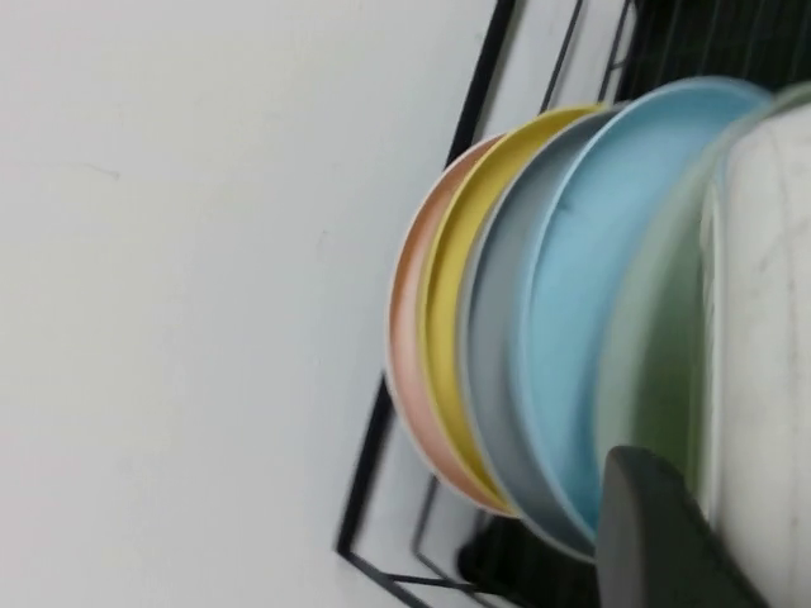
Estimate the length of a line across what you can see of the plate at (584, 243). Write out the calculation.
True size ≈ 15.4 cm
Edges: (535, 459), (678, 82)
Size in the image = √((678 - 535)² + (459 - 82)²) = 403 px
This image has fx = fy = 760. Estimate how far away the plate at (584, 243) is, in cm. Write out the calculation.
Distance = focal length · true size / size in the image = 760 · 15.4 / 403 = 29.0 cm
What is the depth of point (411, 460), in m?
0.495
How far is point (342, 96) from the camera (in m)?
0.445
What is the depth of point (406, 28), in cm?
46.8
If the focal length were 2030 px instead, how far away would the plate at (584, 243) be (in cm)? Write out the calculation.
Distance = focal length · true size / size in the image = 2030 · 15.4 / 403 = 77.6 cm
